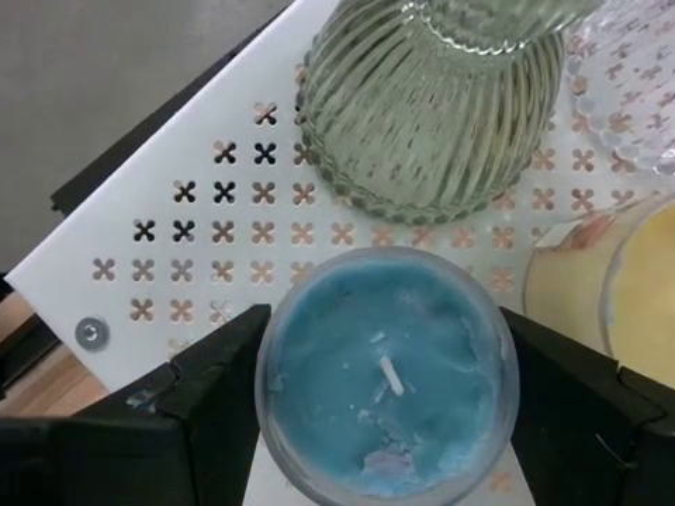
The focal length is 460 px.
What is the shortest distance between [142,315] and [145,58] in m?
1.106

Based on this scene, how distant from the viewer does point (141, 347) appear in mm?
125

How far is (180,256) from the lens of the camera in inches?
4.92

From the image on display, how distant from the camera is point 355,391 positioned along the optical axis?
0.085 metres

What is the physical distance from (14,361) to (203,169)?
9.27 inches

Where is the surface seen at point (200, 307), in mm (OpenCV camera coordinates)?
(-38, 15, 125)

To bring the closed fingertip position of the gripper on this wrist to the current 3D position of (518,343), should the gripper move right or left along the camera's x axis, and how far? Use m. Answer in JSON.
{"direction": "right", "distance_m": 0.024}

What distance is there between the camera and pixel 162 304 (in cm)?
12.5

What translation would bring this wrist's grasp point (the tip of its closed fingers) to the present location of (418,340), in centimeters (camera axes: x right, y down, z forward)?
(0.5, -0.4, -2.5)

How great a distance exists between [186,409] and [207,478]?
0.013 m

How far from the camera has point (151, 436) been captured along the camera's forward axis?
52mm

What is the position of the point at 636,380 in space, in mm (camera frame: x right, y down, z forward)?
(45, 19, 68)

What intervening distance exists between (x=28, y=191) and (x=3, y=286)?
36.20 inches

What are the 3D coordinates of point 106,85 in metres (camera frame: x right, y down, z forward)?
(-0.533, -0.387, 1.044)

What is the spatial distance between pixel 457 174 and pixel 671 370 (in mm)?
63

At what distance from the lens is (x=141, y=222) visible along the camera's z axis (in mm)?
125

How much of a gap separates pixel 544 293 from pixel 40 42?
1.292 m

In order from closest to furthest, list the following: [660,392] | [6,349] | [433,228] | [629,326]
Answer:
[660,392], [629,326], [433,228], [6,349]

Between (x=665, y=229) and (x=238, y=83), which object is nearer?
(x=665, y=229)

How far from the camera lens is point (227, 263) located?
125 mm

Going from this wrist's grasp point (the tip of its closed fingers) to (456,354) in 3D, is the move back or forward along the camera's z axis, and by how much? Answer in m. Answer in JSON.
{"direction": "back", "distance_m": 0.025}

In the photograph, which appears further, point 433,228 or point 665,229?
point 433,228

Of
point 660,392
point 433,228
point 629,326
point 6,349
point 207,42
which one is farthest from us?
point 207,42

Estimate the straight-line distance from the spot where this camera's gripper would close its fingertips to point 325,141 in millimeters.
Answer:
51

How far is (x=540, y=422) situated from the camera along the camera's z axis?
0.260 feet

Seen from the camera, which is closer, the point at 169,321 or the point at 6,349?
the point at 169,321

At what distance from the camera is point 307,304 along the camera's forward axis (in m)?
0.085
